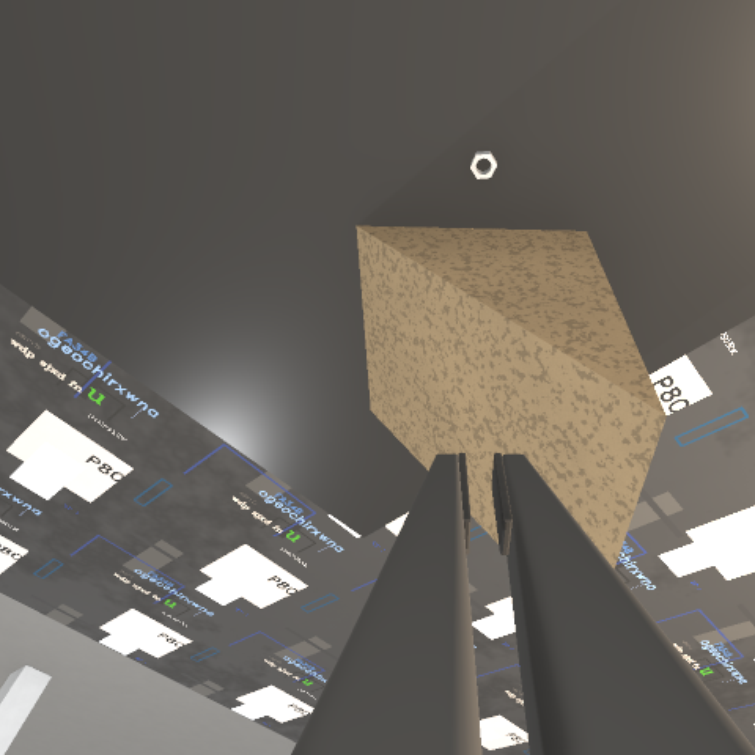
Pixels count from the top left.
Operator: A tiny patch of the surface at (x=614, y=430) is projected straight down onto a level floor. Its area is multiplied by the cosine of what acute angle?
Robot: Roughly 51°
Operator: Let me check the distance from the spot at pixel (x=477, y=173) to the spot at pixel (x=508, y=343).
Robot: Roughly 85mm
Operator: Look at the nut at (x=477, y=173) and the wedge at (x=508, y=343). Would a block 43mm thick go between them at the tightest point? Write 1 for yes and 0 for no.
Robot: 0
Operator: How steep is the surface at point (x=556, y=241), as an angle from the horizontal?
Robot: Roughly 90°
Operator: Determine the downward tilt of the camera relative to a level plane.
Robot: Roughly 53°
